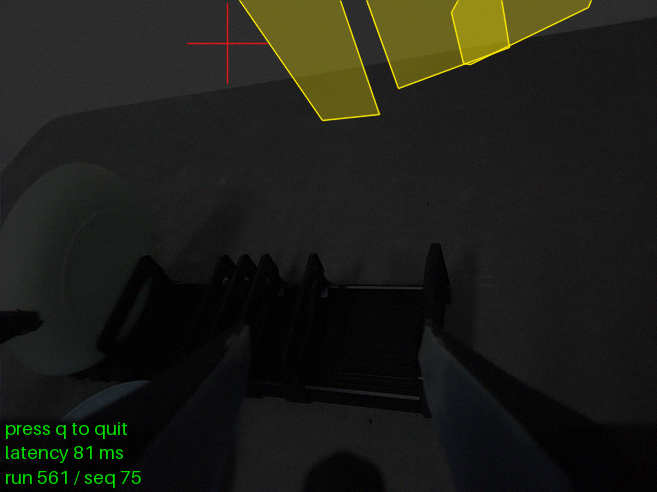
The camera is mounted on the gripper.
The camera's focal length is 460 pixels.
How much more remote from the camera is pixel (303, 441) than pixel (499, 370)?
roughly 0.286 meters
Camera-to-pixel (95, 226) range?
roughly 0.401 meters
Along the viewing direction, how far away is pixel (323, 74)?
roughly 0.719 meters
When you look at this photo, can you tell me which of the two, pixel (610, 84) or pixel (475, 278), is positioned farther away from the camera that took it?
pixel (610, 84)
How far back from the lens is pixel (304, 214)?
roughly 0.549 meters
